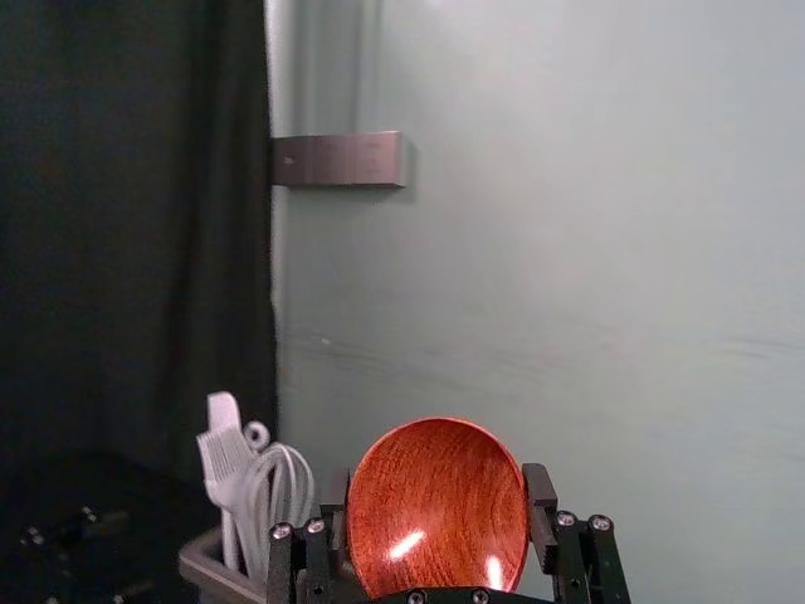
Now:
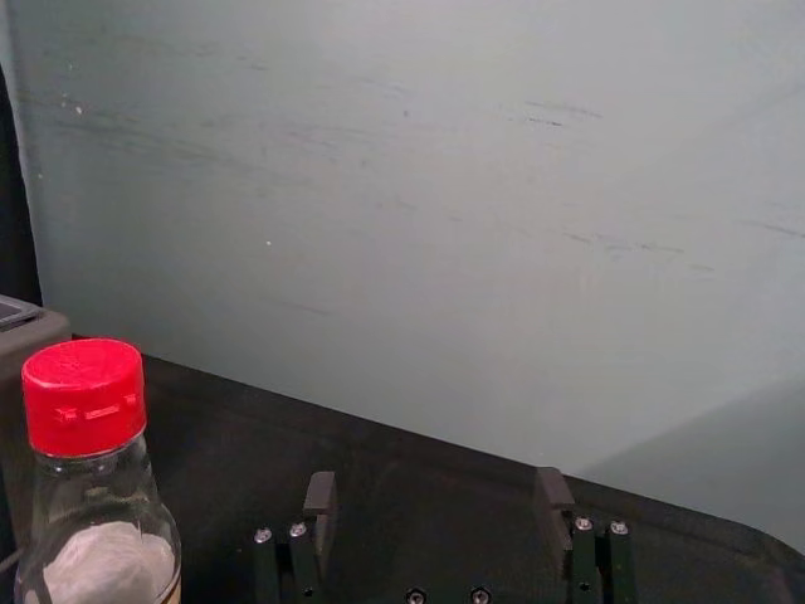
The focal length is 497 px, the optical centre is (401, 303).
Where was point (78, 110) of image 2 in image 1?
[325, 341]
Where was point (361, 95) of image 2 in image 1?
[564, 329]
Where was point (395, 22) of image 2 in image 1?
[592, 274]
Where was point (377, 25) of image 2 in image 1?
[577, 277]
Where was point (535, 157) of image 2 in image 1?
[737, 380]
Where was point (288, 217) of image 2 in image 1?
[499, 427]
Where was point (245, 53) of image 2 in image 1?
[464, 300]
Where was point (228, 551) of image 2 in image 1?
out of view
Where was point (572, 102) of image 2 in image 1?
[770, 333]
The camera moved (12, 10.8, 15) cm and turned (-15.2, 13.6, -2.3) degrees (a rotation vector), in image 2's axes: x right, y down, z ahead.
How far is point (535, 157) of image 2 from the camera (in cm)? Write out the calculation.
Match in image 1: (737, 380)
Lens distortion: small
Without the rotation = (737, 380) rotated by (15.2, -13.6, 2.3) degrees = (584, 255)
Disparity in y = 255 - 157 = 98 px
Pixels from centre = 255 - 303 = -48 px
Depth = (focal length * move down - pixels from centre * move ahead) / disparity = (497 * 10.8 - (-48) * 15) / 98 = (5367.6 - (-720)) / 98 = 6087.6 / 98 = 62.1 cm
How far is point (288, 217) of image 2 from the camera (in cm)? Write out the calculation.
Match in image 1: (499, 427)
Lens distortion: small
Without the rotation = (499, 427) rotated by (15.2, -13.6, 2.3) degrees = (376, 292)
Disparity in x = 376 - 288 = 88 px
Pixels from centre = 376 - 401 = -25 px
Depth = (focal length * move right - pixels from centre * move ahead) / disparity = (497 * 12 - (-25) * 15) / 88 = (5964 - (-375)) / 88 = 6339 / 88 = 72.0 cm
